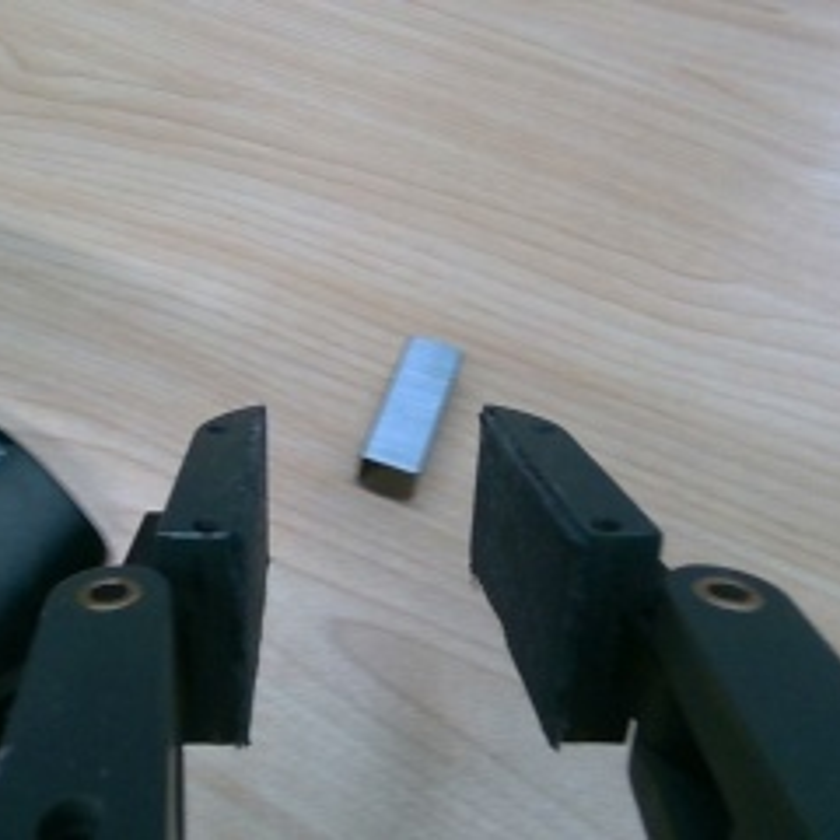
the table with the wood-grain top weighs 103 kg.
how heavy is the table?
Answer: 103 kg
The staple strip at pixel x=407, y=414: how wide? Tell me briefly.
Answer: About 12 millimeters, judging by the image.
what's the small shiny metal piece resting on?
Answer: it's lying on a light wood-grain surface.
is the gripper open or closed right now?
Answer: open
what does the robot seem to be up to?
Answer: getting ready to grab a small metal piece
